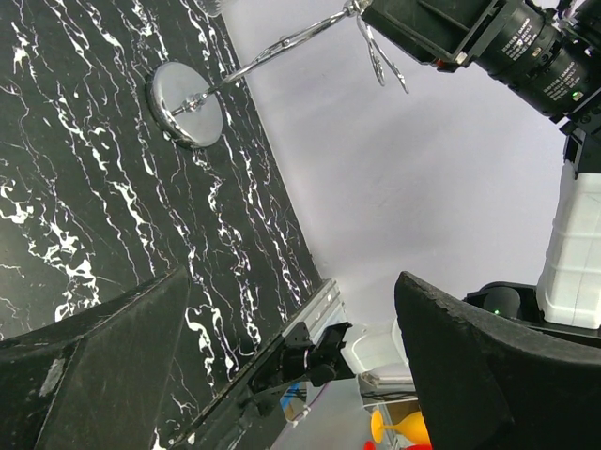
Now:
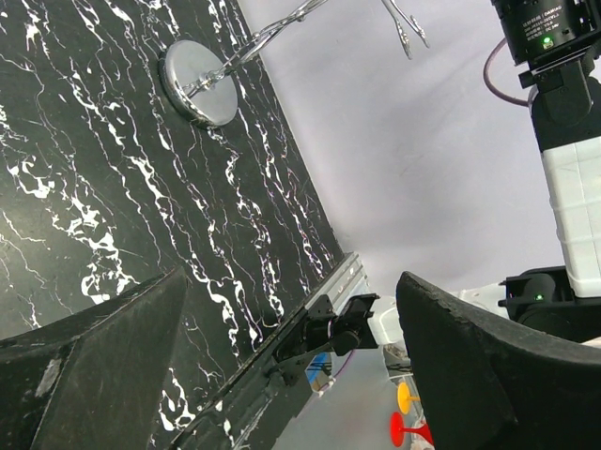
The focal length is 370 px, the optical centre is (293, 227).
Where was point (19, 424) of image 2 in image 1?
on the gripper
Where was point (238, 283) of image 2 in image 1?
[217, 311]
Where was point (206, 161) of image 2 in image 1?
[189, 187]
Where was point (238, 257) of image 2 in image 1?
[218, 284]
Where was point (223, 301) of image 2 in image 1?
[200, 329]
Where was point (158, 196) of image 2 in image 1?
[139, 222]
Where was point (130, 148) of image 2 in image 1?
[114, 173]
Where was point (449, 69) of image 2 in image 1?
[428, 108]
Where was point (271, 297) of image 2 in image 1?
[249, 325]
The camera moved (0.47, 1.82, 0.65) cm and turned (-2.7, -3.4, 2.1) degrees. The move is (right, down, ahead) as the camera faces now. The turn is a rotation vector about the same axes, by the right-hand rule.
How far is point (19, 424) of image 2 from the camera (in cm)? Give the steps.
In image 1: it moves with the camera, so can't triangulate
Estimated depth: about 6.2 cm
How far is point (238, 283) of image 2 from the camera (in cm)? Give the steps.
In image 1: (217, 311)
Lens distortion: small
Without the rotation = (217, 311) rotated by (2.7, 3.4, -2.1) degrees = (243, 294)
Parallax in y = 294 - 283 = 11 px
Pixels from centre = 294 - 227 = 67 px
Depth = (focal length * move down - pixels from centre * move ahead) / parallax = (370 * 1.82 - 67 * 0.65) / 11 = (673.4 - 43.55) / 11 = 629.85 / 11 = 57.3 cm
